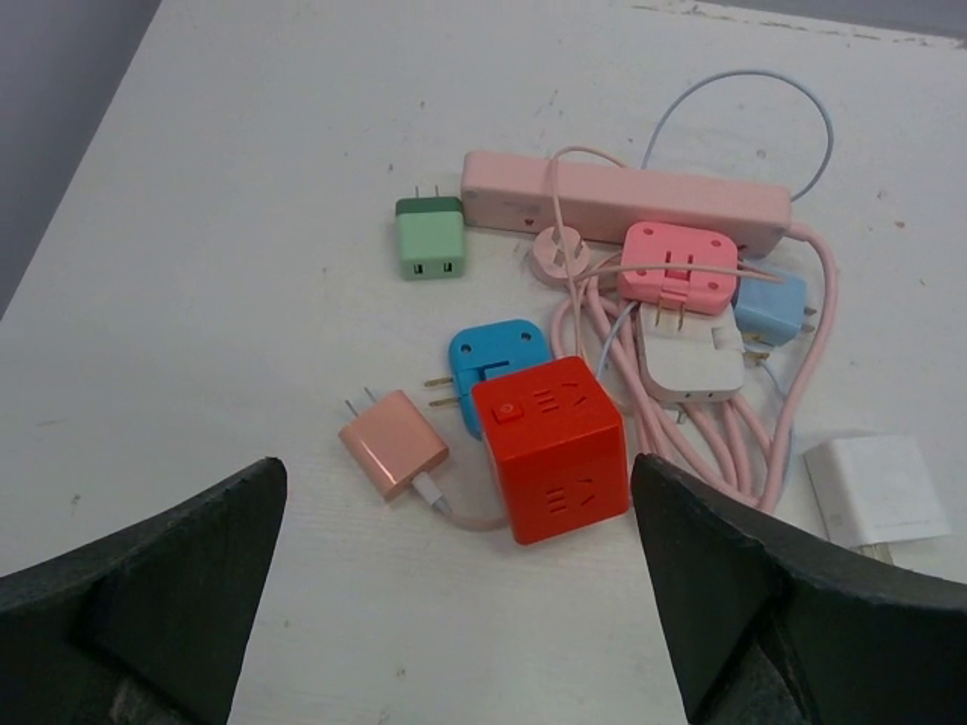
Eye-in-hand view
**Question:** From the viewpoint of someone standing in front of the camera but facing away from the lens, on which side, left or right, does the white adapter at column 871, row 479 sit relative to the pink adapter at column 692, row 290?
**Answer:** right

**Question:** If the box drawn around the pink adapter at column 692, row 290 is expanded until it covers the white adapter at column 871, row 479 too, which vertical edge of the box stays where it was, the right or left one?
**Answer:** left

